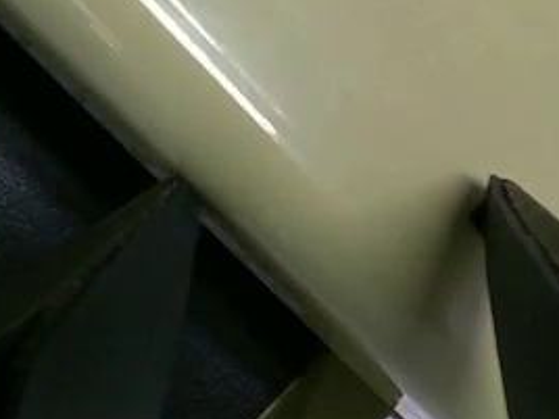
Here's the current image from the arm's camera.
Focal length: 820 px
Question: Is the spot at 441,34 nearer the camera than the spot at 53,167 is? Write 1 for yes and 0 for no.
Answer: 1

Question: i need the depth for the spot at 328,86
(Unit: cm)
Answer: ~13.9 centimeters

Question: distance from camera to the spot at 524,370? (Unit: cm)
Answer: ~11.1 centimeters

Question: Depth of the spot at 363,126 from the viewer? (Unit: cm)
Answer: ~14.2 centimeters

